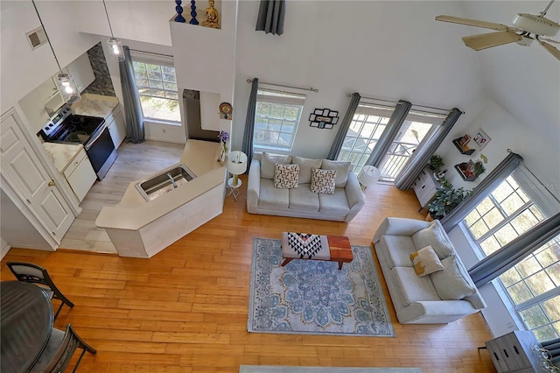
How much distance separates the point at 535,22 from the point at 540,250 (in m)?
3.93

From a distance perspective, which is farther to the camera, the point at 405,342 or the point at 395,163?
the point at 395,163

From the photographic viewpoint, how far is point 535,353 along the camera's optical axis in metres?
3.64

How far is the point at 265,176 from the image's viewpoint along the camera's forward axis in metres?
5.52

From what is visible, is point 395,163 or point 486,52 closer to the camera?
point 486,52

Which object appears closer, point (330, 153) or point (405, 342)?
point (405, 342)

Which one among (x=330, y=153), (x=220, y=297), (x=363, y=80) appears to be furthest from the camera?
(x=330, y=153)

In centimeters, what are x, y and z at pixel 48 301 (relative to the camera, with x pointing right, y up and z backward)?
(-204, -101, -242)

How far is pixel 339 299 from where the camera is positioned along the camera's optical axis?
4.43 m

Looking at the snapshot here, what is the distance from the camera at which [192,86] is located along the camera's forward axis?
406 cm

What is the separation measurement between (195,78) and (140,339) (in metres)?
3.65

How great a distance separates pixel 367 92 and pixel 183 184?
12.2ft

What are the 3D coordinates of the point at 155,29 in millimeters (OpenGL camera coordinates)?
(-1940, 2444, -4262)

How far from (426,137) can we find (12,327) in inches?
269

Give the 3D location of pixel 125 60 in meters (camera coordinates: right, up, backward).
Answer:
(-2.89, 2.35, -5.12)

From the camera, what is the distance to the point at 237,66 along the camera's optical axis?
476 cm

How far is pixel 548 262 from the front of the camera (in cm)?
409

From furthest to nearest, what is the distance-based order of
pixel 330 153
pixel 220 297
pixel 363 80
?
pixel 330 153, pixel 363 80, pixel 220 297

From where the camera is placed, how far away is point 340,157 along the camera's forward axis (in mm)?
6328

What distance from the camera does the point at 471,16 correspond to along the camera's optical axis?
409 cm

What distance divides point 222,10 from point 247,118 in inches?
82.6

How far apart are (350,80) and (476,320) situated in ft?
15.3

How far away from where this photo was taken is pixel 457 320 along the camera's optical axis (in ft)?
14.9
